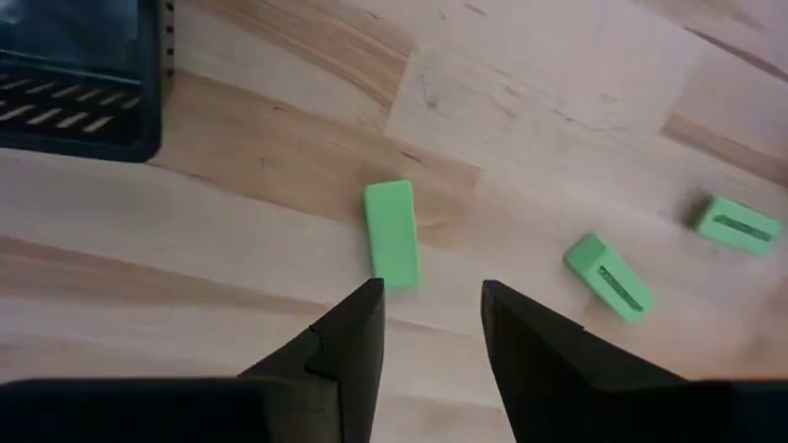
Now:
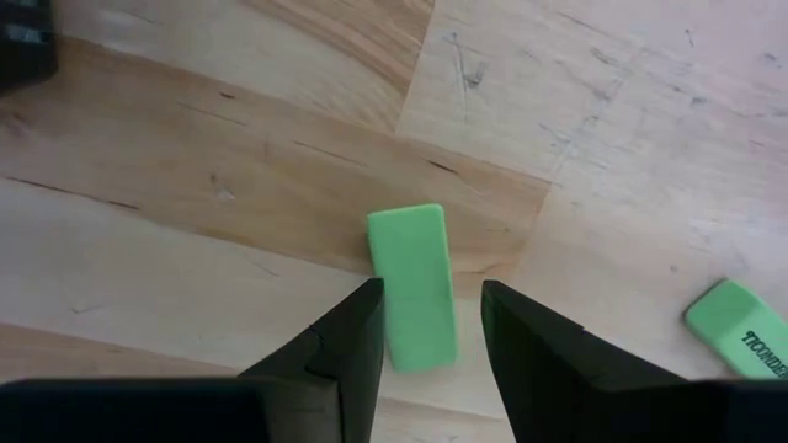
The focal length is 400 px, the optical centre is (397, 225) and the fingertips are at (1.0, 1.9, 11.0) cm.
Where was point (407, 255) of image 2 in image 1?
[388, 213]
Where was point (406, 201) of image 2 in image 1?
[388, 178]
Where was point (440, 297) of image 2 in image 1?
[408, 242]
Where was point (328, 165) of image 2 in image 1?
[338, 154]
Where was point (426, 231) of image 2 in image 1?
[401, 199]
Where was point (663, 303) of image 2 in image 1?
[551, 249]
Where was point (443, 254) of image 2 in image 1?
[411, 214]
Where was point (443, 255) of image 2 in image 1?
[411, 215]
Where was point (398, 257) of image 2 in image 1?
[382, 216]
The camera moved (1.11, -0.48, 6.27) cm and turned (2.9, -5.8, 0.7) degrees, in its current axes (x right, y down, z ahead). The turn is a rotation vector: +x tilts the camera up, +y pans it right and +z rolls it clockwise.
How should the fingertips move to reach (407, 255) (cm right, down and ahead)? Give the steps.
In image 1: (388, 213)
Lens distortion: small
Corrected for the turn = (388, 213) rotated by (-2.9, 5.8, -0.7) degrees = (429, 233)
Parallax in x = 429 - 407 = 22 px
Pixels from centre = 429 - 397 = 32 px
Depth = (focal length · move right - pixels from centre · move ahead) / parallax = (400 · 1.11 - 32 · 6.27) / 22 = (444 - 200.64) / 22 = 243.36 / 22 = 11.1 cm
Right of the camera = (x - centre x) · depth / focal length = (407 - 397) · 11.1 / 400 = 0.3 cm
Down from the camera = (y - centre y) · depth / focal length = (255 - 225) · 11.1 / 400 = 0.8 cm
Offset = (right, down, depth) - fingertips = (0.3, 0.8, 11.1) - (1.0, 1.9, 11.0) = (-0.7, -1.1, 0.1) cm
Between the fingers? yes
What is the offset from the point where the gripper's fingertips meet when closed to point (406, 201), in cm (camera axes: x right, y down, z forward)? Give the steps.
In image 1: (388, 178)
Lens distortion: small
Corrected for the turn = (388, 178) rotated by (-2.9, 5.8, -0.7) degrees = (428, 198)
Parallax in x = 428 - 406 = 22 px
Pixels from centre = 428 - 397 = 31 px
Depth = (focal length · move right - pixels from centre · move ahead) / parallax = (400 · 1.11 - 31 · 6.27) / 22 = (444 - 194.37) / 22 = 249.63 / 22 = 11.3 cm
Right of the camera = (x - centre x) · depth / focal length = (406 - 397) · 11.3 / 400 = 0.3 cm
Down from the camera = (y - centre y) · depth / focal length = (201 - 225) · 11.3 / 400 = -0.7 cm
Offset = (right, down, depth) - fingertips = (0.3, -0.7, 11.3) - (1.0, 1.9, 11.0) = (-0.7, -2.6, 0.3) cm
Between the fingers? no
